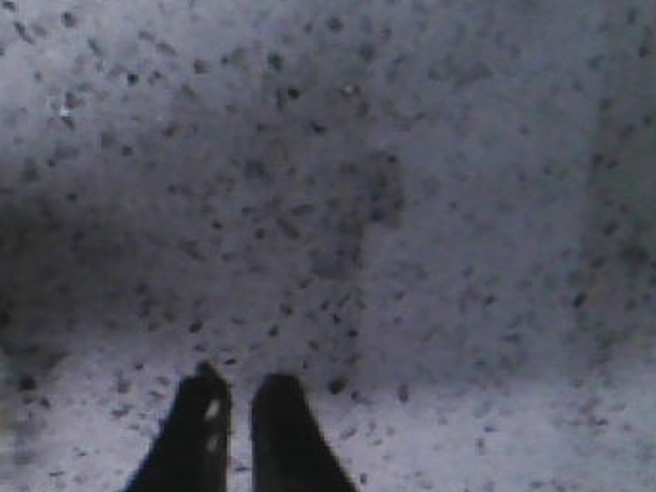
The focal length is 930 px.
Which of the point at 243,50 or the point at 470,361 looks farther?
the point at 470,361

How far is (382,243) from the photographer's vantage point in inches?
5.70

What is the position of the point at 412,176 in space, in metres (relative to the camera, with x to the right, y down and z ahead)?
(0.013, -0.011, 0.143)

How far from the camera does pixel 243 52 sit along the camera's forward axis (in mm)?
130

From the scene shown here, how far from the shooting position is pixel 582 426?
16.5cm

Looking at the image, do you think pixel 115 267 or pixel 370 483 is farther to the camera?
pixel 370 483

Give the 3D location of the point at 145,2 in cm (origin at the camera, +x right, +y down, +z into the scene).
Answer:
(-2.5, -3.3, 12.5)

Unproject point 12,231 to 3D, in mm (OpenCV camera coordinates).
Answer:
(-45, -2, 129)

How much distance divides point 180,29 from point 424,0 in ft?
0.117

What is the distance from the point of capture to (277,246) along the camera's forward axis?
141mm

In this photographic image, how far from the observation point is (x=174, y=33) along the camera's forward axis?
0.127 m

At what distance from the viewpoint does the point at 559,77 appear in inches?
5.68

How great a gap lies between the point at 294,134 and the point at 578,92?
44 millimetres

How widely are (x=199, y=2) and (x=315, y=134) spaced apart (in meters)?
0.026

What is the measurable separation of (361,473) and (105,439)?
42 mm

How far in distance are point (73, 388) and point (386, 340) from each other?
49 mm

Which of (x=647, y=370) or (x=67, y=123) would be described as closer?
(x=67, y=123)

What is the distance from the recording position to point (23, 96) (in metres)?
0.124

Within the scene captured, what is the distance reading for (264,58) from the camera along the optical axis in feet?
0.430

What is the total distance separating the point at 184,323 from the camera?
140 mm

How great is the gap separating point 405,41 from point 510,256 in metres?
0.039
